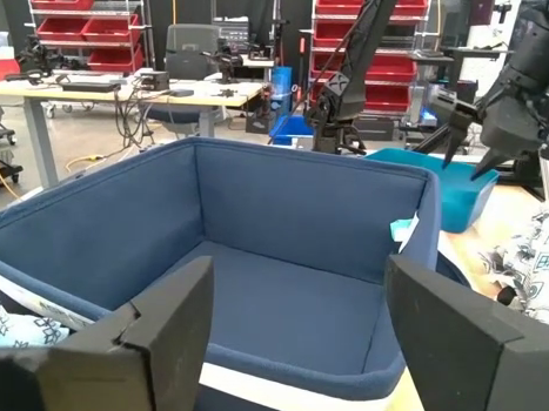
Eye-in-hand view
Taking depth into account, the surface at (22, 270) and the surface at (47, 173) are 2592 mm apart.
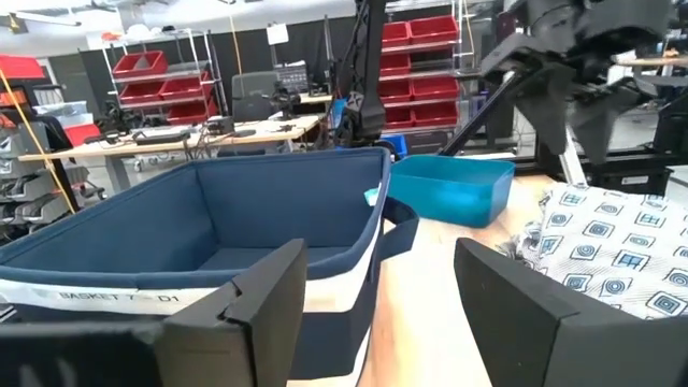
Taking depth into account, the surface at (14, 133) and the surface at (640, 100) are 2778 mm apart.
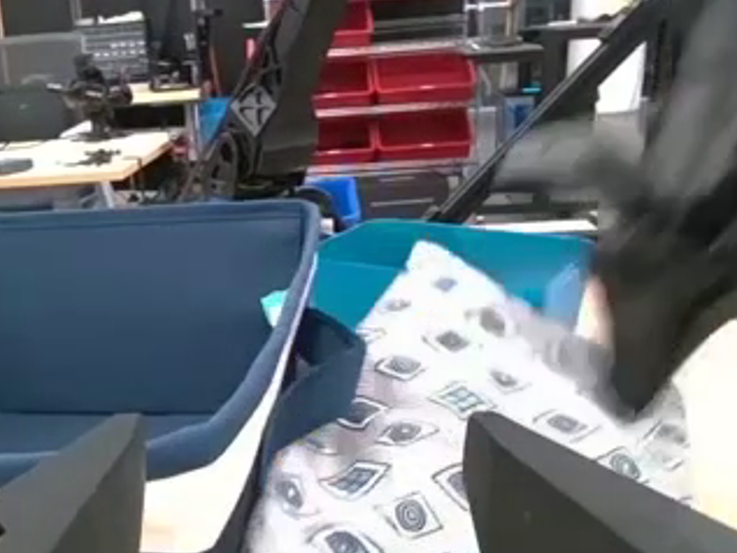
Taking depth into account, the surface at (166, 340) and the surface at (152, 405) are 44 mm apart.
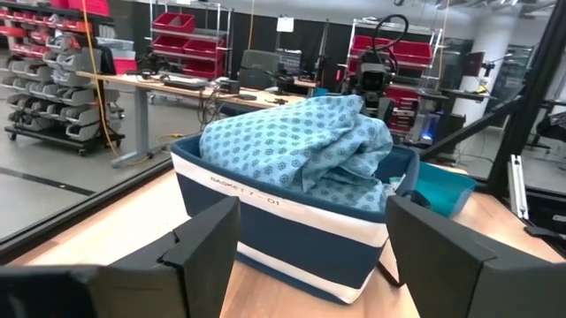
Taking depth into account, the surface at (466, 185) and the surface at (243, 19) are 4137 mm apart.
